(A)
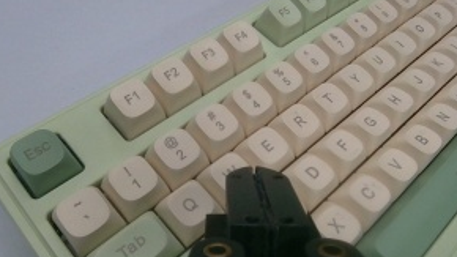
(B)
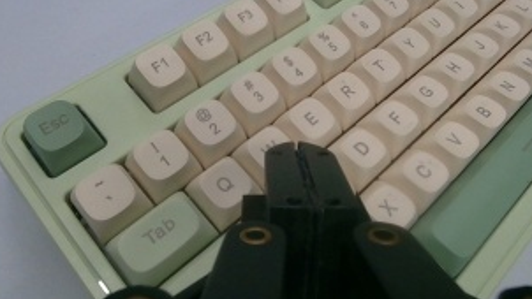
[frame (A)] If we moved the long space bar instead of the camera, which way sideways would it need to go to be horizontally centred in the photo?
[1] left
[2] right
[1] left
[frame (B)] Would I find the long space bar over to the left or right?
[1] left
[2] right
[2] right
